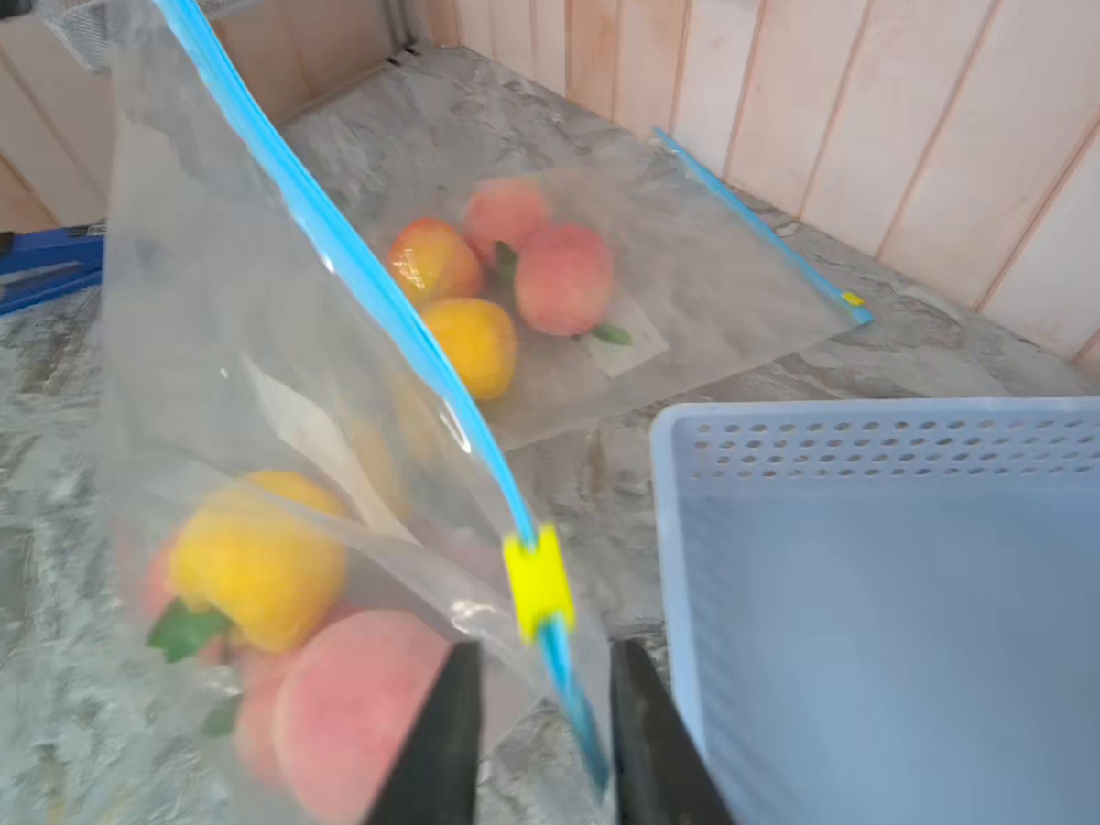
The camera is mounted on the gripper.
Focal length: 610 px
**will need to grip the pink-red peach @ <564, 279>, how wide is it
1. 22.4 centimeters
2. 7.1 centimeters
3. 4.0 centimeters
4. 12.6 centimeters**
2

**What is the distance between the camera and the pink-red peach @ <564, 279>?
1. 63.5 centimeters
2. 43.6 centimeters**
2

